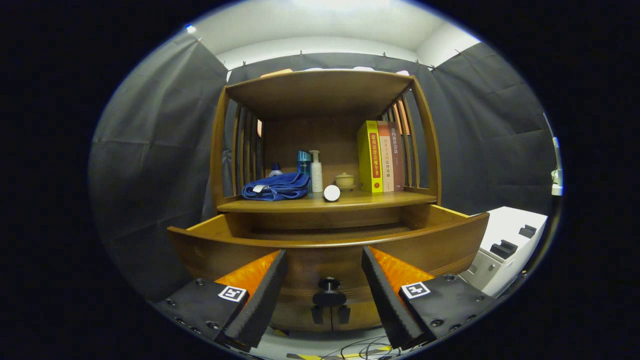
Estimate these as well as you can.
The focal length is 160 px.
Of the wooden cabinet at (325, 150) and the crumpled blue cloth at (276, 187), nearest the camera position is the crumpled blue cloth.
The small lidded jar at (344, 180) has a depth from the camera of 60.9 cm.
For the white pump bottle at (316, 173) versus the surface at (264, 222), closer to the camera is the surface at (264, 222).
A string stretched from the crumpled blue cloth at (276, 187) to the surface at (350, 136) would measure 40.6 cm.
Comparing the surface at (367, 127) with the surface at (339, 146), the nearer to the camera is the surface at (367, 127).
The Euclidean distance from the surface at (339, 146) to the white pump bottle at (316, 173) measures 16.9 cm.
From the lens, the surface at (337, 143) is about 66.4 cm away.
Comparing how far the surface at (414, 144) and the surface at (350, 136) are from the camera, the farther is the surface at (350, 136).
